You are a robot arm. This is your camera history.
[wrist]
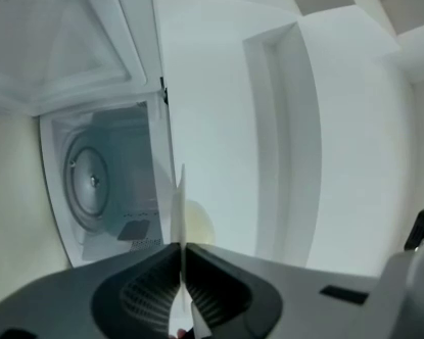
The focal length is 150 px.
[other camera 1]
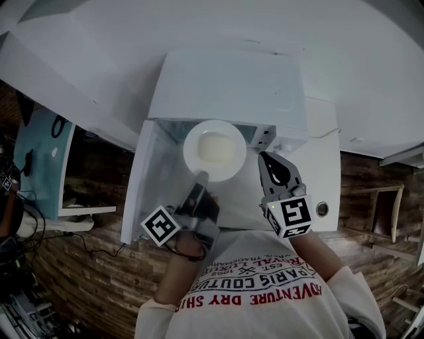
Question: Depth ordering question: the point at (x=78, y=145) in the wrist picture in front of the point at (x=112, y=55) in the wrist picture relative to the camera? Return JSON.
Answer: {"answer": false}

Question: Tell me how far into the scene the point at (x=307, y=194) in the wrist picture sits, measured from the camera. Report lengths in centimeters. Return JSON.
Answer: {"answer_cm": 53.6}

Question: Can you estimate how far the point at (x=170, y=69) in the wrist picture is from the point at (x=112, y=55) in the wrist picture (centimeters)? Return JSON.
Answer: {"answer_cm": 42.7}

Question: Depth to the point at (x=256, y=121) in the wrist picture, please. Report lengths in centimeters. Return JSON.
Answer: {"answer_cm": 56.8}

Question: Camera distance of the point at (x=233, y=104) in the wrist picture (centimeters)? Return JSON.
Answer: {"answer_cm": 53.9}

